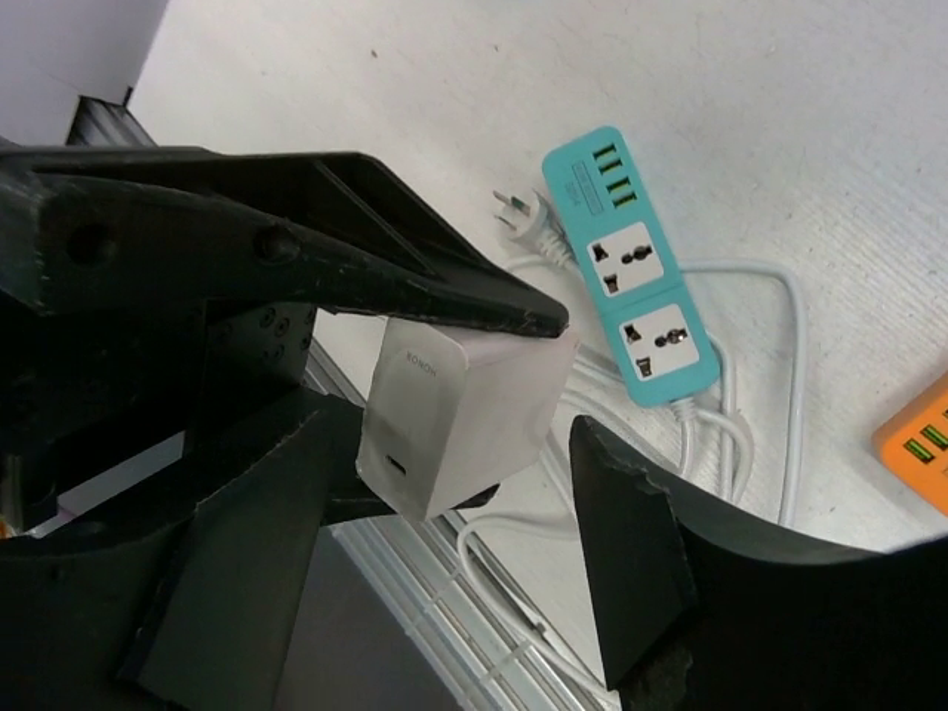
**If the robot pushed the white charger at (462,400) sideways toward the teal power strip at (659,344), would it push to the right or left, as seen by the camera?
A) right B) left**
A) right

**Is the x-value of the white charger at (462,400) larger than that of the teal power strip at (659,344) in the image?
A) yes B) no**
B) no

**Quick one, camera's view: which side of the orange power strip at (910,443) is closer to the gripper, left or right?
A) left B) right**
A) left

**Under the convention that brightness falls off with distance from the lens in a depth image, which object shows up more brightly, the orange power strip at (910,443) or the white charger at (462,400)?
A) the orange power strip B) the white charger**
B) the white charger

